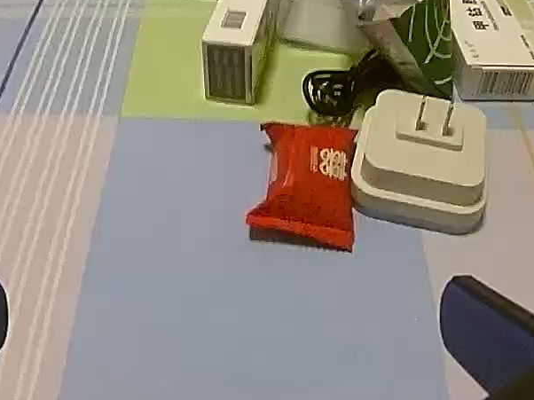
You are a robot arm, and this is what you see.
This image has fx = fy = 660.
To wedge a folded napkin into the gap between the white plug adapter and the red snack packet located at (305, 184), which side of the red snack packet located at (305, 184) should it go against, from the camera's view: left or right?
right
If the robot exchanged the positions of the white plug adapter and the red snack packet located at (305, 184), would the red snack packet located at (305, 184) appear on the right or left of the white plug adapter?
right
